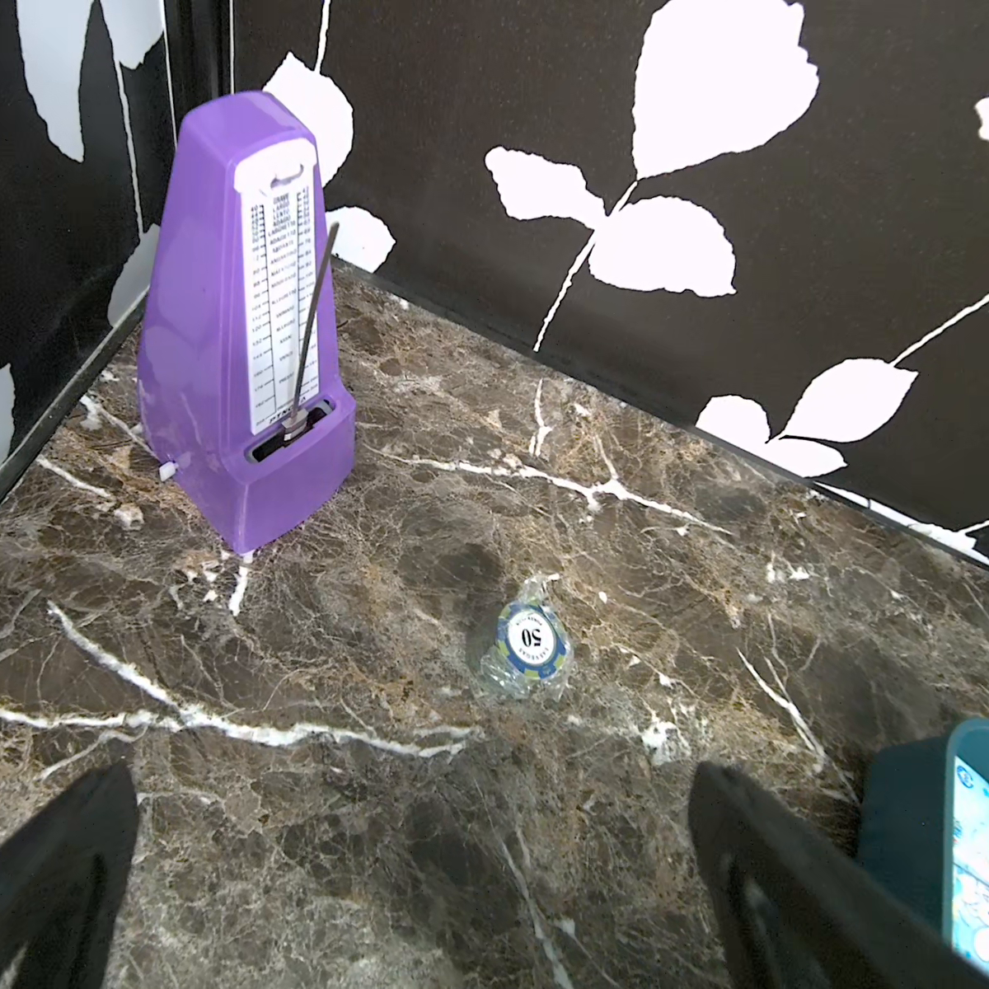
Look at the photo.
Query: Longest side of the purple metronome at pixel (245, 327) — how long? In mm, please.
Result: Approximately 202 millimetres.
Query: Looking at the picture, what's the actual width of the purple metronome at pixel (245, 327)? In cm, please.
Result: The purple metronome at pixel (245, 327): about 9.1 centimetres.
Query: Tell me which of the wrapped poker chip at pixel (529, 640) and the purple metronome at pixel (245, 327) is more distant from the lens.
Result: The farther one is the wrapped poker chip.
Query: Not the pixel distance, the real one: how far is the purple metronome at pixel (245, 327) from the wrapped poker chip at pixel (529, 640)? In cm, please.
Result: 19.7 centimetres
